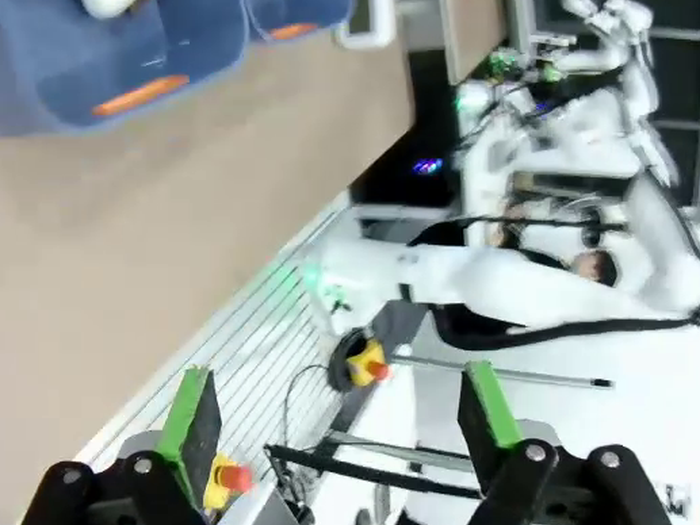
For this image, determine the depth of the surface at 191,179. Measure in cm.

About 44.4 centimeters

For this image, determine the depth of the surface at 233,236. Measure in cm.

About 50.8 centimeters

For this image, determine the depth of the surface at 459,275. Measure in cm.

About 84.6 centimeters

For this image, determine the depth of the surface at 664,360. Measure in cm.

About 272.6 centimeters

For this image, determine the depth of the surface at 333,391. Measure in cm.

About 105.9 centimeters

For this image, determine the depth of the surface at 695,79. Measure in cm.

About 333.5 centimeters

